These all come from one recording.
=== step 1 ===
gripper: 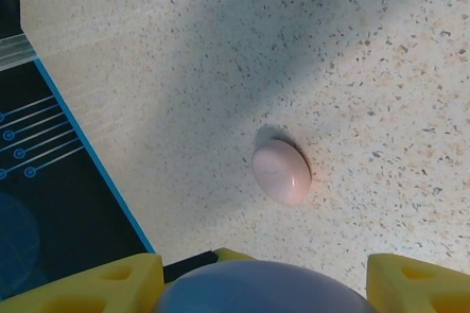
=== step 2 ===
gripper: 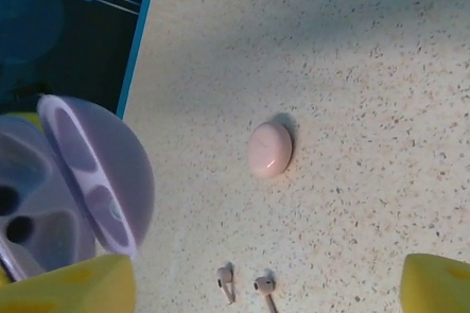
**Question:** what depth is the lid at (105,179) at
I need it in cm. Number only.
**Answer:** 11

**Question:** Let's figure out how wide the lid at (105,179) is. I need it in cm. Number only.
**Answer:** 2

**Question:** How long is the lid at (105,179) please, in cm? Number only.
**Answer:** 4

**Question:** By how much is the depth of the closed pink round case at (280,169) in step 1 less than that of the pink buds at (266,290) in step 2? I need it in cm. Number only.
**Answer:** 5

